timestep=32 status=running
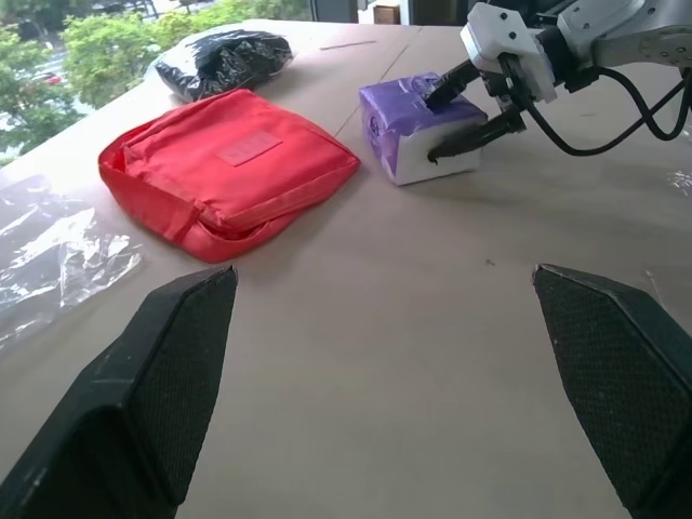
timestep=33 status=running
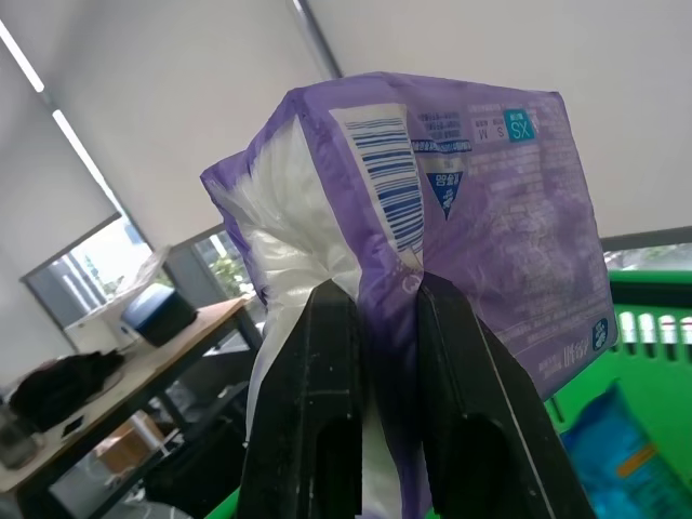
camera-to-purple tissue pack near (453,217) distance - 10.6 centimeters
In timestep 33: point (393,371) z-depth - 8.0 centimeters
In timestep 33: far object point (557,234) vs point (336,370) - Point (557,234)
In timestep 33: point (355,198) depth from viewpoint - 8.3 centimeters
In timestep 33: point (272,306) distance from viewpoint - 12.8 centimeters
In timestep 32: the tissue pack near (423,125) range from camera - 37.8 centimeters
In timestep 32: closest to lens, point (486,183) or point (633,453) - Point (633,453)
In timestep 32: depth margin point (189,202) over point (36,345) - 6.4 centimeters
